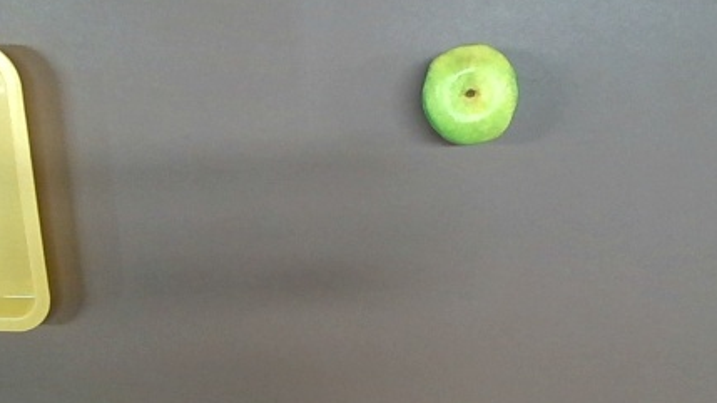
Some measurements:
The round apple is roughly seven centimetres across.
